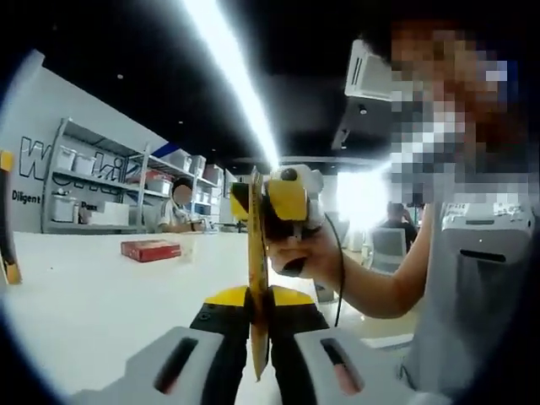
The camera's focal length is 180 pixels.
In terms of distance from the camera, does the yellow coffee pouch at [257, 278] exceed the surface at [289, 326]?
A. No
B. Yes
B
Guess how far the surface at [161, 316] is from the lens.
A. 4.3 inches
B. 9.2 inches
B
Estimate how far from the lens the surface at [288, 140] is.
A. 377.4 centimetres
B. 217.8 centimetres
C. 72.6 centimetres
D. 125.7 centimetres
A
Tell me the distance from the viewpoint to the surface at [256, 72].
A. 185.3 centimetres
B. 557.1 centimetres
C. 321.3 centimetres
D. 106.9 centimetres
A
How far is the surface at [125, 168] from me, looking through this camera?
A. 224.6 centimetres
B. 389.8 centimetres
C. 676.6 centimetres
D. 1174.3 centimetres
A
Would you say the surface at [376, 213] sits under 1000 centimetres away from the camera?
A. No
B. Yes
B
